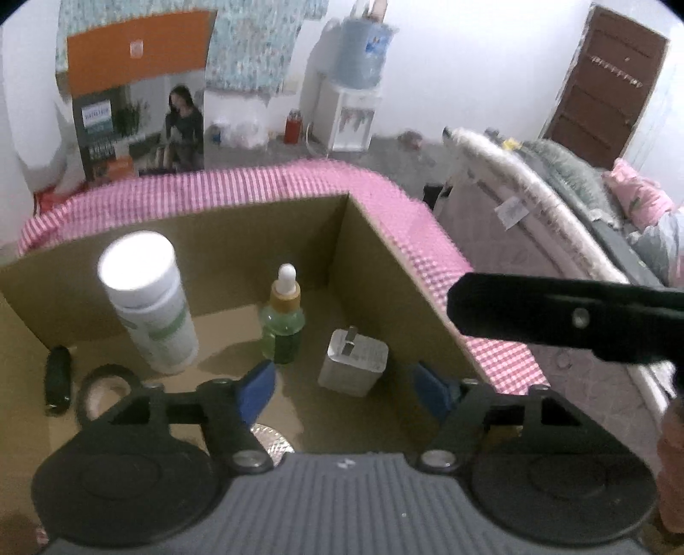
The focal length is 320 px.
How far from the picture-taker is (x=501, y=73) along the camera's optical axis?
1716 millimetres

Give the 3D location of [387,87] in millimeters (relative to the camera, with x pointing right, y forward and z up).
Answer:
(259, 1615, 1216)

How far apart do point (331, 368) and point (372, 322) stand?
0.170 ft

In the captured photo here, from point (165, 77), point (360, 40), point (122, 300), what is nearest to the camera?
point (122, 300)

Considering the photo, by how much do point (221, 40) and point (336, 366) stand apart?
5.407 ft

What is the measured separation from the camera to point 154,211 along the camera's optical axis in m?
0.333

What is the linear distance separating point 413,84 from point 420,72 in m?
0.097

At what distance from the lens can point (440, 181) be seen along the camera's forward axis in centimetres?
162.7

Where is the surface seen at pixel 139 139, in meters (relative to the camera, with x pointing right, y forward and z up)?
(-0.658, 0.784, 0.488)

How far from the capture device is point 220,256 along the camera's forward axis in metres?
0.235

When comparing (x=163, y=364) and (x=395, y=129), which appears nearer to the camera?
(x=163, y=364)

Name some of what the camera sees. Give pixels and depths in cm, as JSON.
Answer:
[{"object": "charger", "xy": [354, 367], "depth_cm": 21.8}, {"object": "cardboard box", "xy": [240, 239], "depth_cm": 23.2}]

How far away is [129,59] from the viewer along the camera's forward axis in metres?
0.565

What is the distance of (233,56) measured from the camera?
119.0 centimetres

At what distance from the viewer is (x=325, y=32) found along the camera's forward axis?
1.250 m

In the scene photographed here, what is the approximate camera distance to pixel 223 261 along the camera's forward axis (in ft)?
0.787

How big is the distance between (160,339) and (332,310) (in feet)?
0.530

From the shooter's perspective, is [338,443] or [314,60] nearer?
[338,443]
